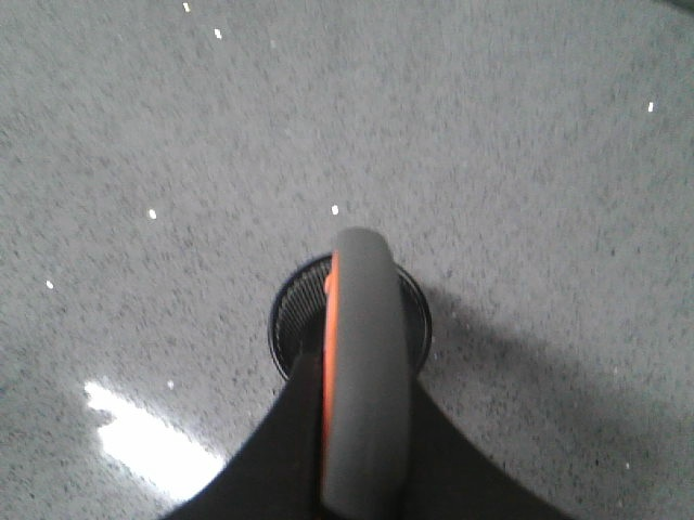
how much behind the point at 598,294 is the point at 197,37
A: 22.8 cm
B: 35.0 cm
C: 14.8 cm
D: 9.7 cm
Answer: D
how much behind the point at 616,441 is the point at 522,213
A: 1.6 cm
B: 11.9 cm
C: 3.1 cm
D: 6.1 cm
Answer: D
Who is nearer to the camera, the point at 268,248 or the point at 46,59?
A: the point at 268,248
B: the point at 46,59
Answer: A
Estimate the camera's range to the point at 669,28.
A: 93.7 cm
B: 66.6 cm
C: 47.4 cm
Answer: C
